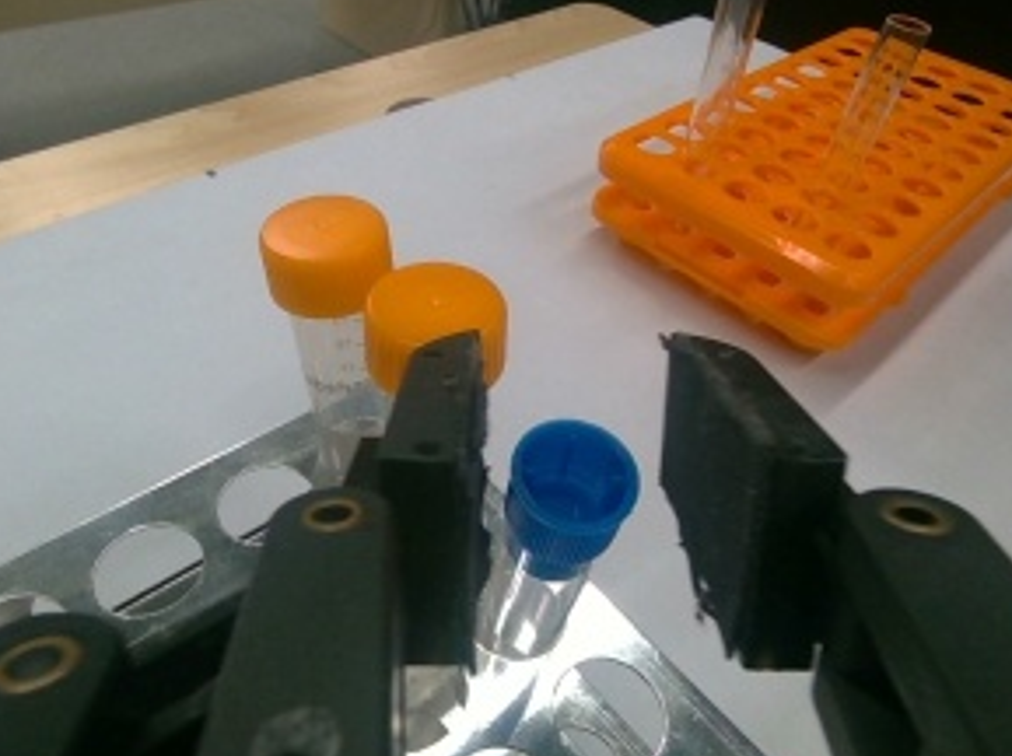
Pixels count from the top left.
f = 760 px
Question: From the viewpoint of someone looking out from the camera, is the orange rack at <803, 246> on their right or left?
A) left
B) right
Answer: B

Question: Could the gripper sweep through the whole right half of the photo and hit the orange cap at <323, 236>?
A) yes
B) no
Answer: B

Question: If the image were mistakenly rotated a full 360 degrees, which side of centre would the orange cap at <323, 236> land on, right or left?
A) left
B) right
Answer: A

